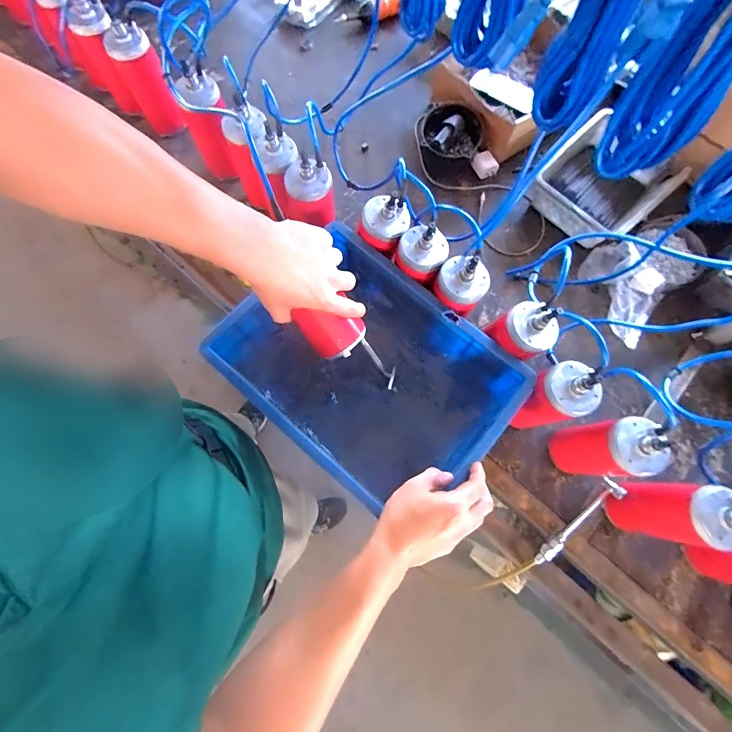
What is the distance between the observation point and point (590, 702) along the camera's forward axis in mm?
1157

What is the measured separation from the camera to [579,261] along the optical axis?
0.737 meters

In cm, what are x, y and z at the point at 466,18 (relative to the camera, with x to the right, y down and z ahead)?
(10.8, -37.4, 39.0)

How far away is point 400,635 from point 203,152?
167.5cm

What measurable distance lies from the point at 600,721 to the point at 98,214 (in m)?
1.819

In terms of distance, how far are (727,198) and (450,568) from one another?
4.645 feet

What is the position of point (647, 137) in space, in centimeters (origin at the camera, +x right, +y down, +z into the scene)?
(28.5, -23.2, 36.8)

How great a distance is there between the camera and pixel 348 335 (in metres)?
0.485

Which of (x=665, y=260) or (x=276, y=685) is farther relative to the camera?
(x=665, y=260)

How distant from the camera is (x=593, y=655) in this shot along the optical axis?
1.134 meters

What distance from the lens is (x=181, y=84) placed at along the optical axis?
1.954 feet

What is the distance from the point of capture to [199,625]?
0.912 ft

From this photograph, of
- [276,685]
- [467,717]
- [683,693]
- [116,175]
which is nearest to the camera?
[116,175]

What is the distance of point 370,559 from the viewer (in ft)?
1.284

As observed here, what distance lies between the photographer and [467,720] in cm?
132.5

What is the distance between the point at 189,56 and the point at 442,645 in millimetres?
1825

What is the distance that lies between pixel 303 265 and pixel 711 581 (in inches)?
30.65

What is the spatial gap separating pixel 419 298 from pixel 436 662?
4.623 ft

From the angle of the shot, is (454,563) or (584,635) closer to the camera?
(584,635)

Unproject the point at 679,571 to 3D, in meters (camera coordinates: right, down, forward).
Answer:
(0.498, 0.326, 0.577)

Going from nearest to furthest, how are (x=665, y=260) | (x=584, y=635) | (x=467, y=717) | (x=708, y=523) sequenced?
1. (x=708, y=523)
2. (x=665, y=260)
3. (x=584, y=635)
4. (x=467, y=717)

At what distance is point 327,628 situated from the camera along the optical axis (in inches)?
14.16

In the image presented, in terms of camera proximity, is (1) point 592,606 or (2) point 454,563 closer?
(1) point 592,606
